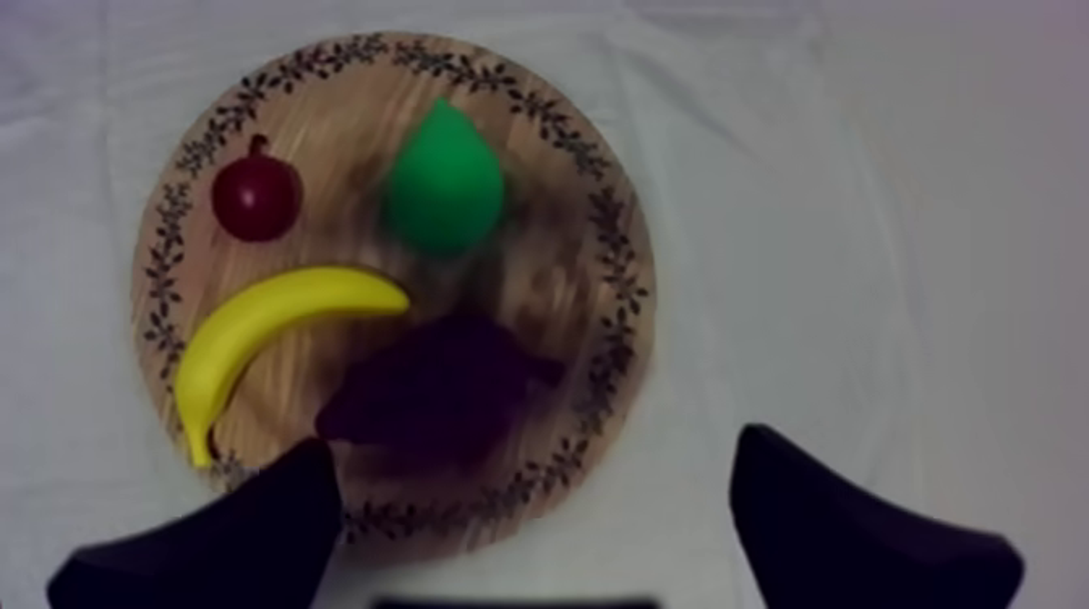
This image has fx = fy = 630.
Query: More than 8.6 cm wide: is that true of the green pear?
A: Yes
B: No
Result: B
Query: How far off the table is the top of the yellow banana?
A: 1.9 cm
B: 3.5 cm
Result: B
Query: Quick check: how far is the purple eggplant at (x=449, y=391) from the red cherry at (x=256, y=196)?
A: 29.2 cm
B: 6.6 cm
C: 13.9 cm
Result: C
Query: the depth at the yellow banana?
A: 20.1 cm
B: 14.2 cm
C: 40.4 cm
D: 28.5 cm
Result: D
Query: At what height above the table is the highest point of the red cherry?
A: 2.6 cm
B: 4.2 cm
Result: B
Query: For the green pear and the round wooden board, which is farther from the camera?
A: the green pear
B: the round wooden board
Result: B
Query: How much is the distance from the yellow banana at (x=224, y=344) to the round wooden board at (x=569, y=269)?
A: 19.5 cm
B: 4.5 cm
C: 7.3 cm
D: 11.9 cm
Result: A
